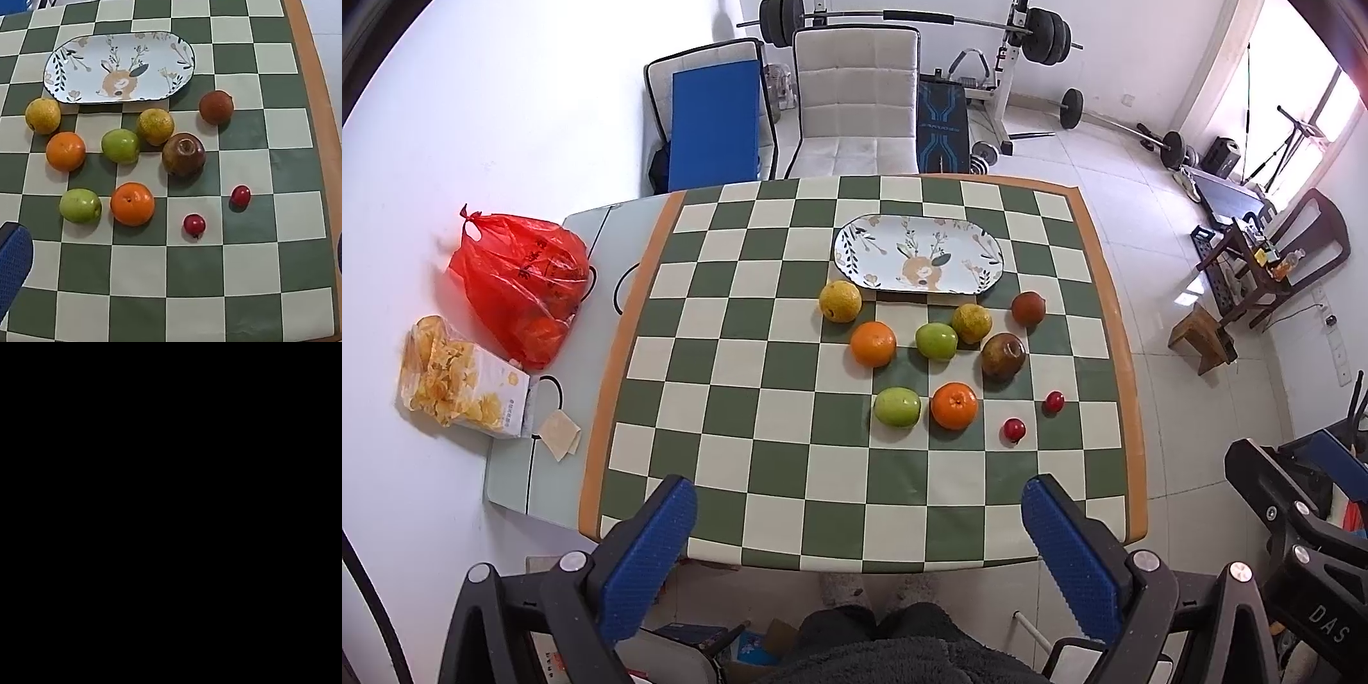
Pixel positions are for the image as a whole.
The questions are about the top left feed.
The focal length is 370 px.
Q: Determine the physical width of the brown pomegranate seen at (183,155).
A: 6.4 centimeters
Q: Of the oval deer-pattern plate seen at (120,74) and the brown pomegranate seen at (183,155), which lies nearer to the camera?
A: the brown pomegranate
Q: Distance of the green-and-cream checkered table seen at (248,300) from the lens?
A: 46.1 centimeters
